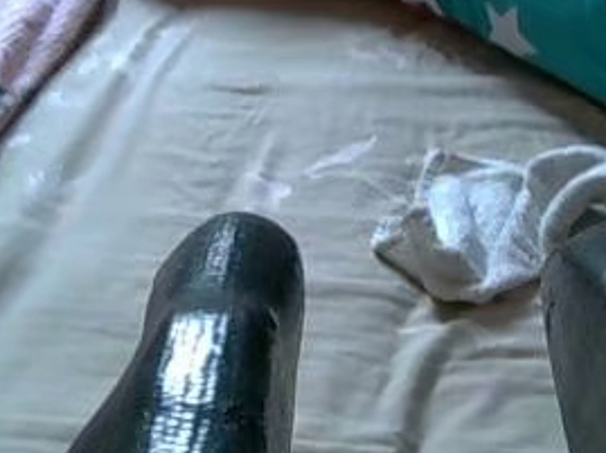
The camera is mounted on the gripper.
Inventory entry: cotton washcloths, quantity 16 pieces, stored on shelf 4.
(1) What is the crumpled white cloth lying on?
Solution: It is lying on a wrinkled beige sheet.
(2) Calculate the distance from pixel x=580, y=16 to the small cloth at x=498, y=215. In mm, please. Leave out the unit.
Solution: 188
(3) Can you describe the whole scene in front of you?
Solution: My gripper's dark fingers are above a wrinkled, light-coloured fabric surface with some pale markings. A crumpled white cloth is on the right, near one finger. Part of a teal item with white stars shows at the top right, and some pinkish fabric shows at the top left.
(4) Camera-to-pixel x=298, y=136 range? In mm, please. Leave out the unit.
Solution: 832
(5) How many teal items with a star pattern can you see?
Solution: Just one.
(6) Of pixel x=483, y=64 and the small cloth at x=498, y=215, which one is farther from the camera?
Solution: pixel x=483, y=64
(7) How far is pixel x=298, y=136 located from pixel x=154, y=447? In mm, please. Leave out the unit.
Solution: 775
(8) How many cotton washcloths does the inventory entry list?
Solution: 16 pieces
